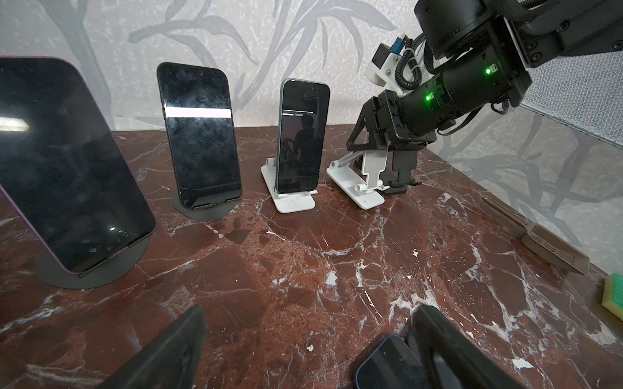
fingers to the white phone stand at x=297, y=201 forward along the gripper's axis: 0.243 metres
fingertips to the black stand at x=115, y=266: 0.234 metres
the white phone stand at x=297, y=201 lateral displacement relative to the gripper: Left by 0.021 metres
